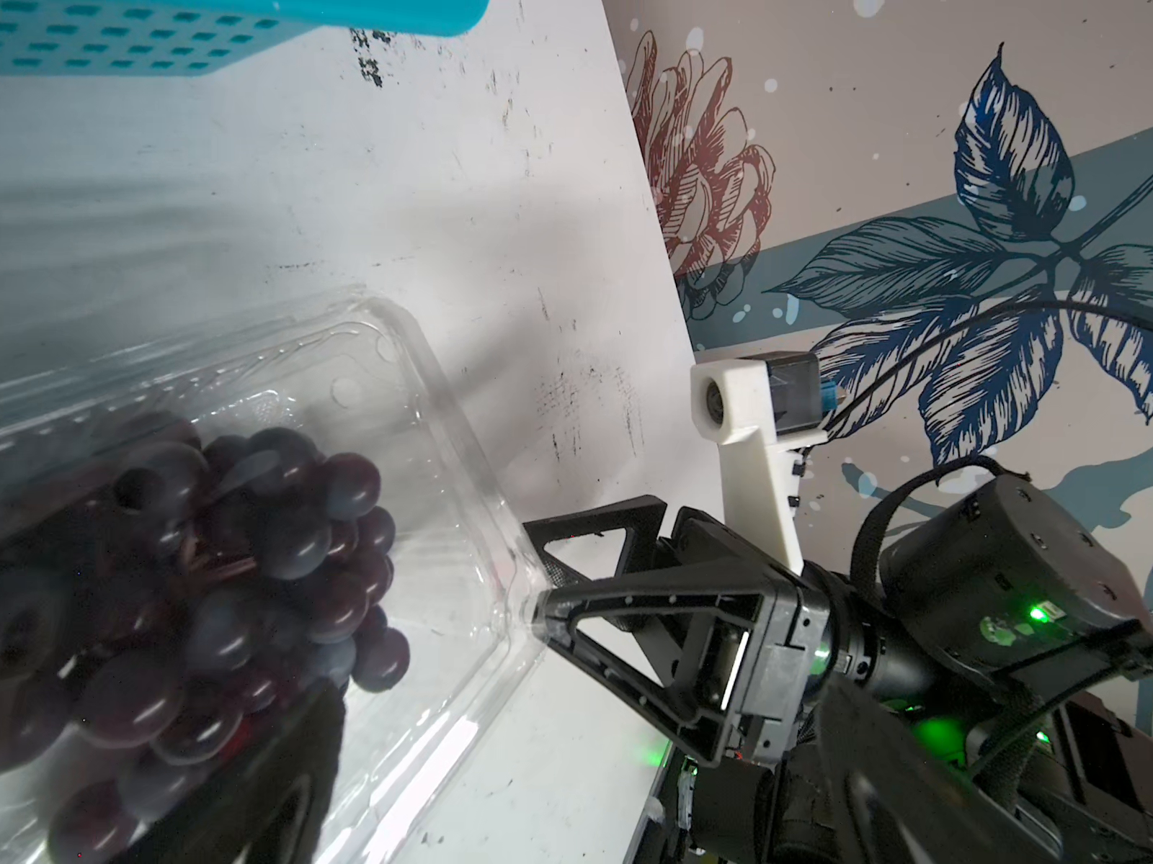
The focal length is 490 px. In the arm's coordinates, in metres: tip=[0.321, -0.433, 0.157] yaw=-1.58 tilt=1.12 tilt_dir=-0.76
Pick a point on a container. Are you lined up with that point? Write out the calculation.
Container: at (332, 373)
Where the gripper would land, going straight down: (353, 651)
Error right in the picture ≈ 0.012 m (measured in the arm's xy plane; from this camera angle, the point appears left of the landing spot)
Error up in the picture ≈ 0.094 m
Picture right, in the arm's axes = (cos(yaw), sin(yaw)) = (cos(-1.58), sin(-1.58)) = (-0.009, -1.000)
Picture up, in the arm's axes = (-sin(yaw), cos(yaw)) = (1.000, -0.009)
Move = error right × picture right + error up × picture up = 0.012 × (-0.009, -1.000) + 0.094 × (1.000, -0.009) = (0.094, -0.013) m
New position = tip + move = (0.321, -0.433) + (0.094, -0.013) = (0.415, -0.446) m
Distance to move = √(0.094² + (-0.013)²) = 0.095 m
Lined up (within 0.02 m)? 0.095 ≥ 0.02, so no
